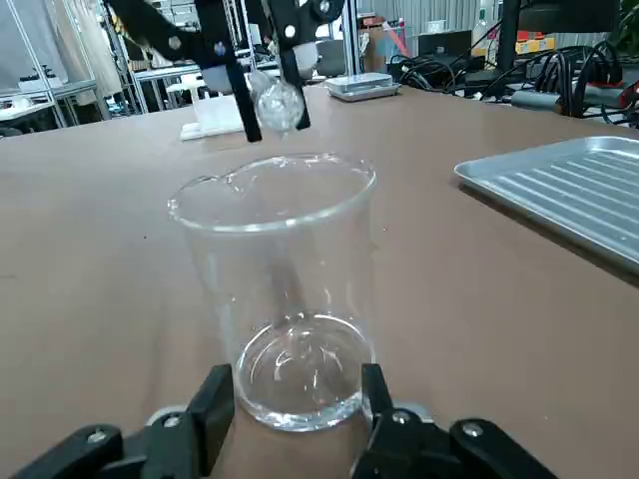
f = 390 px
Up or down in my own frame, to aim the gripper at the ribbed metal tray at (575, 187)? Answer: up
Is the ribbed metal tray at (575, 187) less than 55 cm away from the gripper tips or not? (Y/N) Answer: Y
